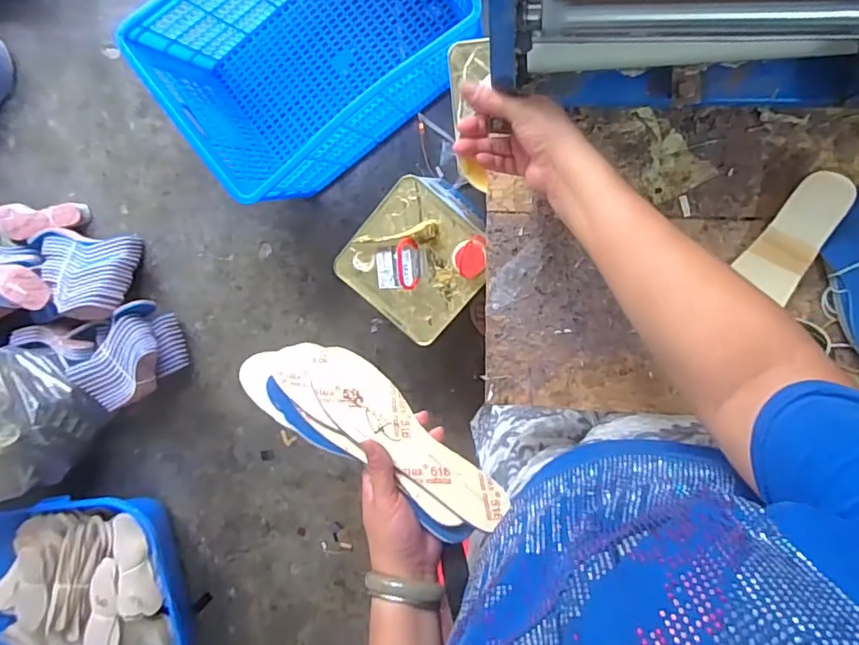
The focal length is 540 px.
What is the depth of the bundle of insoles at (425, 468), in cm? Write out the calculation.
Edges: (254, 354), (497, 527)
True size ≈ 28.1 cm
Size in pixels = sqrt((497 - 254)^2 + (527 - 354)^2) = 298 px
Depth = focal length * true size / size in pixels = 540 * 28.1 / 298 = 50.9 cm
